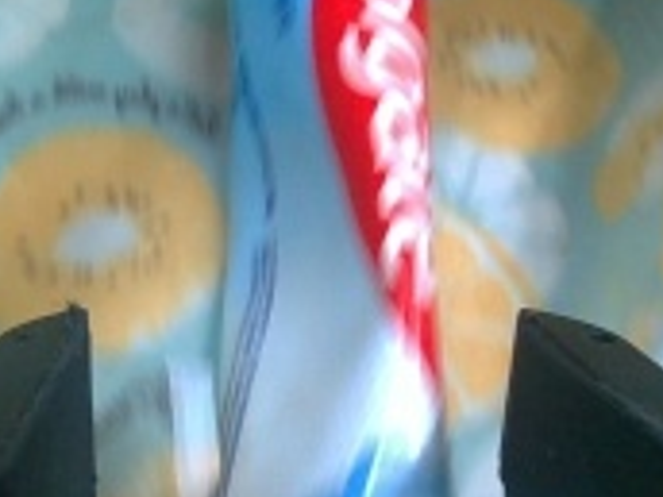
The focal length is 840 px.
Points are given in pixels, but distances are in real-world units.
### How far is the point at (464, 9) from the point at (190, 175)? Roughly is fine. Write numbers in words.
seven centimetres

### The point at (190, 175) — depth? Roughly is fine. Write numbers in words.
fifteen centimetres

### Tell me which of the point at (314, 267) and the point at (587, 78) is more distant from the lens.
the point at (587, 78)

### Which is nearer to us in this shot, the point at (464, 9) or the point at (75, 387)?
the point at (75, 387)

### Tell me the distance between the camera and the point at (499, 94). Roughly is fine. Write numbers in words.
seventeen centimetres

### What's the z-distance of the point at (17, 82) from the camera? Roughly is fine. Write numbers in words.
fifteen centimetres

